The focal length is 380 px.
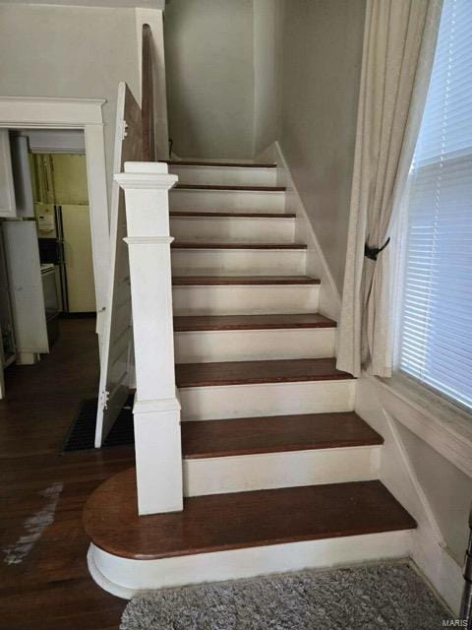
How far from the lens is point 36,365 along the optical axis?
3.92 meters

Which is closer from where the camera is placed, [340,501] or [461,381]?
[461,381]

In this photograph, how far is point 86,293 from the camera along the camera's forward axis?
20.2 ft

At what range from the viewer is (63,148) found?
3045 mm

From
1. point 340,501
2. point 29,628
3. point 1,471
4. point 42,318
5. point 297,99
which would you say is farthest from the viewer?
point 42,318

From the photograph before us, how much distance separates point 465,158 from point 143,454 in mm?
1477

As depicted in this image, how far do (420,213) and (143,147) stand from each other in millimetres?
1429

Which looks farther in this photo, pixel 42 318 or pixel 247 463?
pixel 42 318

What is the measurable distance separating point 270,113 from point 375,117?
2371 mm

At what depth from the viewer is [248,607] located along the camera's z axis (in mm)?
1284

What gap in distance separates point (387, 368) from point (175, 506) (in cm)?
99

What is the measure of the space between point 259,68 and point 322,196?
2.48 m

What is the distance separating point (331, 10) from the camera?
82.0 inches

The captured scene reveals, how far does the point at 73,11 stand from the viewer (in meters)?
2.57

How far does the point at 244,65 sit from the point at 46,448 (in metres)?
4.14

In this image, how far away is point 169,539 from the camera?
4.45ft

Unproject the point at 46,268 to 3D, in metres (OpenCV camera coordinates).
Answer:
(-2.36, -0.58, 4.79)

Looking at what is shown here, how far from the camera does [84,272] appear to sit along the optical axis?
20.1 feet

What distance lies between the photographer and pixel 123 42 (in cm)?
264

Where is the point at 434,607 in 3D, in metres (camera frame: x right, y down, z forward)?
(0.66, 0.98, 1.28)

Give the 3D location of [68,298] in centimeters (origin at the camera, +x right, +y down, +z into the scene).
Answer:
(-266, -26, 611)

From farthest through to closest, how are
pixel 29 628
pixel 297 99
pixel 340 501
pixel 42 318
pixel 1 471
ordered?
pixel 42 318 → pixel 297 99 → pixel 1 471 → pixel 340 501 → pixel 29 628

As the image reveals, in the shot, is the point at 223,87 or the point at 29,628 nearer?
the point at 29,628
